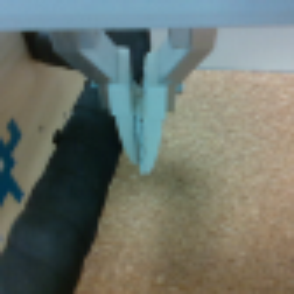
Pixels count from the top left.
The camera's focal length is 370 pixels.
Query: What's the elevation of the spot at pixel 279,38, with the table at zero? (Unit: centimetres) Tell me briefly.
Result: It's 4.4 cm up.
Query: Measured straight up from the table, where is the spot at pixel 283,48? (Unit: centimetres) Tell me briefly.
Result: It's 3.2 cm up.
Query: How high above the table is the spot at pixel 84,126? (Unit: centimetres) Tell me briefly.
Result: Its height is 4.1 cm.
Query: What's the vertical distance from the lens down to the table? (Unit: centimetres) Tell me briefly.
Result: The camera is at 28.0 cm.
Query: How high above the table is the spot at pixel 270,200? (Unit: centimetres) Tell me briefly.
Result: Its height is 0.0 cm.
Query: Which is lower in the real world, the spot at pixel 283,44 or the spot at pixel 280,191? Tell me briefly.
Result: It's the spot at pixel 280,191.
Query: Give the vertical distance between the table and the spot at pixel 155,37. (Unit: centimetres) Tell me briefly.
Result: Its height is 4.3 cm.
